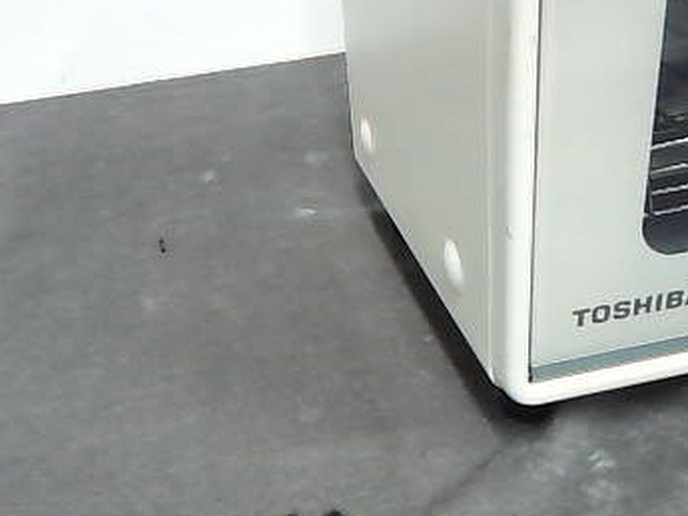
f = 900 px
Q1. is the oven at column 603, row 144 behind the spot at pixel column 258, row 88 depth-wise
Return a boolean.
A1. False

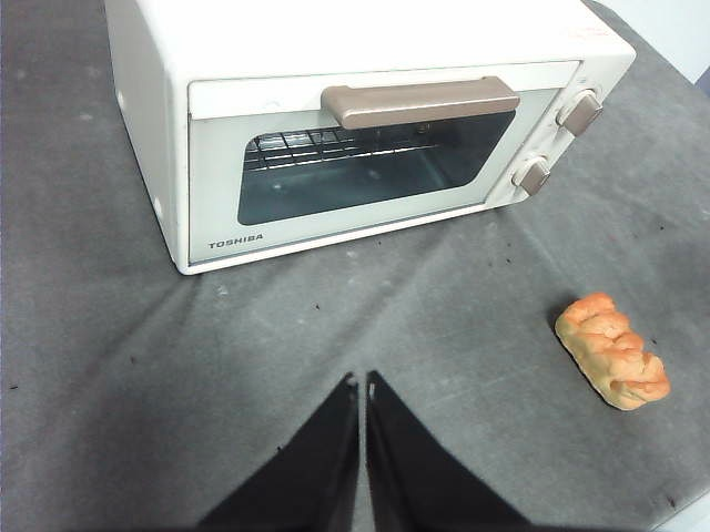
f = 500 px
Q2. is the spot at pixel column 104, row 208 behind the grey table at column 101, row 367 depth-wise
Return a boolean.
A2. True

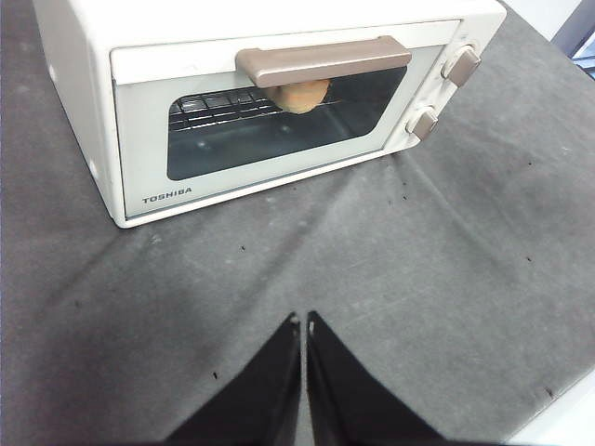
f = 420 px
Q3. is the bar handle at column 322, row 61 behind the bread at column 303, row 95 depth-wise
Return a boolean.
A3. False

